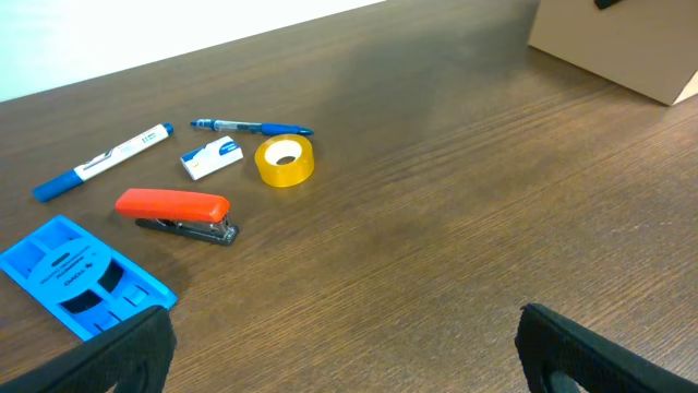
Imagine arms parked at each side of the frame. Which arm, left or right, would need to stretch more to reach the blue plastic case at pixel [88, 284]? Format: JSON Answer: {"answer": "right"}
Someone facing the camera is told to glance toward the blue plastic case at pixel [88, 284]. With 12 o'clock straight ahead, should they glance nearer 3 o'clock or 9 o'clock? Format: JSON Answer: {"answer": "3 o'clock"}
